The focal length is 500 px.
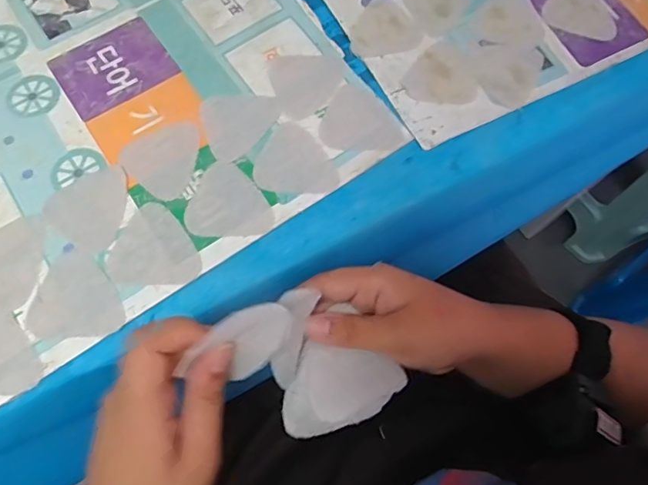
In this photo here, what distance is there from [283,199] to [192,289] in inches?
3.55

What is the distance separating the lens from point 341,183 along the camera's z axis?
0.371 meters

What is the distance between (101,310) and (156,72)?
19.7 centimetres

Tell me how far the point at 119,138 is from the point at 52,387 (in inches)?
7.15

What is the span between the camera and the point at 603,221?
1.028 m

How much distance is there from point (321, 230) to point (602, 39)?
295 millimetres

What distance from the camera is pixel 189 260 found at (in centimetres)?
34.1

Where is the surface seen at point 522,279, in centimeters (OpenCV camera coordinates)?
(21.0, 3.8, 53.7)

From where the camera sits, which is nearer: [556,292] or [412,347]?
[412,347]

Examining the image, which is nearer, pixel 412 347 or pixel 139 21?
pixel 412 347

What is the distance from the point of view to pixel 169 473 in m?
0.232

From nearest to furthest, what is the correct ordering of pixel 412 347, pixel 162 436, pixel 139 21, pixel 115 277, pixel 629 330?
1. pixel 162 436
2. pixel 412 347
3. pixel 115 277
4. pixel 629 330
5. pixel 139 21

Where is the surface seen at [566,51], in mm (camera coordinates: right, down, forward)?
(201, -158, 412)

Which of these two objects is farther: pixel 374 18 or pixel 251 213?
pixel 374 18

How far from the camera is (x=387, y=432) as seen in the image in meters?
0.385

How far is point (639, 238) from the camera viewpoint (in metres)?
1.043

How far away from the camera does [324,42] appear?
1.353 feet

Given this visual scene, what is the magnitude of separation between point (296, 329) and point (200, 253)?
9.1 centimetres

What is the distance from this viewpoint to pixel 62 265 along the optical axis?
0.339 m

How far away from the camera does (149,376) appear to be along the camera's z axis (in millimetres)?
230

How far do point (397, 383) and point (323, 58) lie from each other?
263 millimetres

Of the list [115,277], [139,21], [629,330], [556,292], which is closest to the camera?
[115,277]

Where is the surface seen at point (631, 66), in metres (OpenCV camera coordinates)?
(0.255, -0.147, 0.414)
